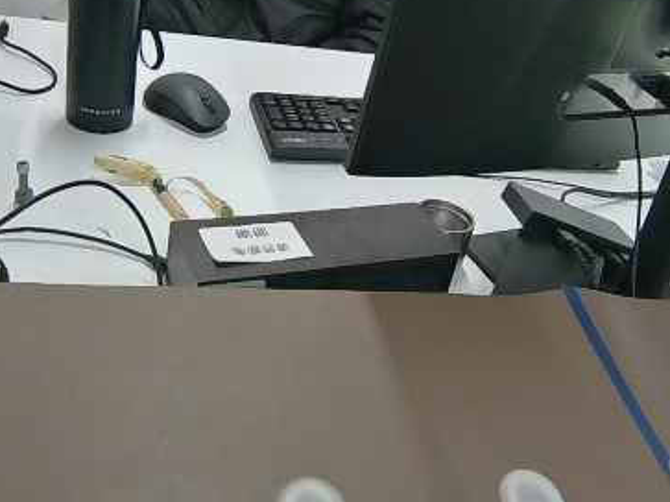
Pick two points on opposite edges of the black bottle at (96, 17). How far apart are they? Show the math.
Physical size ≈ 6.7 cm
Edge pixels: (69, 17), (139, 19)
Size in the image = √((139 − 69)² + (19 − 17)²) = 70 px
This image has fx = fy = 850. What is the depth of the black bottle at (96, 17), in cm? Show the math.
Depth = focal length × physical size / size in the image = 850 × 6.7 / 70 = 81.4 cm
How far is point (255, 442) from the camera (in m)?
0.451
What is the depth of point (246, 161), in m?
0.906
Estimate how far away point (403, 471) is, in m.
0.454
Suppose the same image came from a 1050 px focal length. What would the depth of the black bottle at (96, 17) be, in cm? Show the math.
Depth = focal length × physical size / size in the image = 1050 × 6.7 / 70 = 100.5 cm
